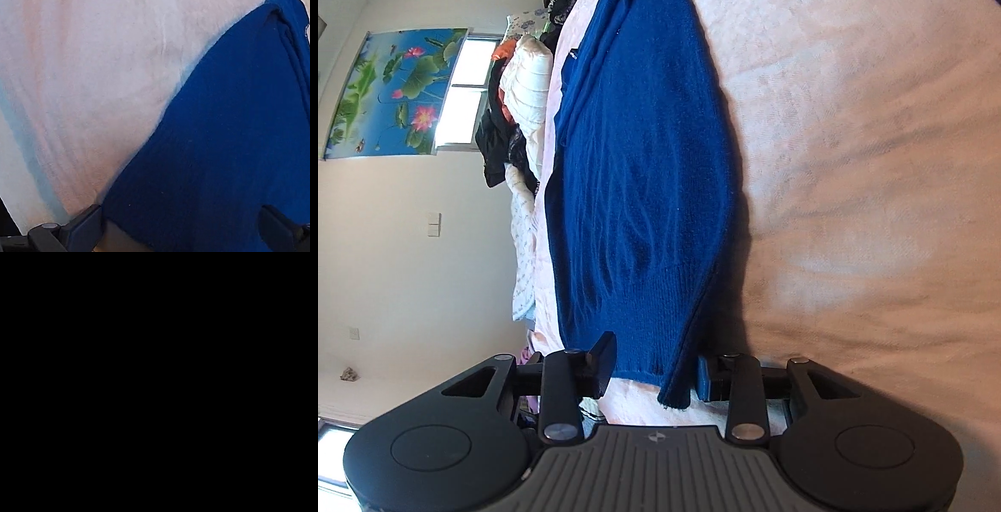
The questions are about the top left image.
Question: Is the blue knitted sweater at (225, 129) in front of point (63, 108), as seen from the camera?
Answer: No.

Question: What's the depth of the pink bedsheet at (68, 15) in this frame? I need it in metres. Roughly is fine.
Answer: About 0.14 m.

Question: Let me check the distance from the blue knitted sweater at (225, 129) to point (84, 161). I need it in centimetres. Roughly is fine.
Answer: About 12 cm.

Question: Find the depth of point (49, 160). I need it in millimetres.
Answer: About 137 mm.

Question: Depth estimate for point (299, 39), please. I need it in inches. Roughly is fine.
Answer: About 17 in.

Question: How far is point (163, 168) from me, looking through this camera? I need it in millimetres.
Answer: About 173 mm.

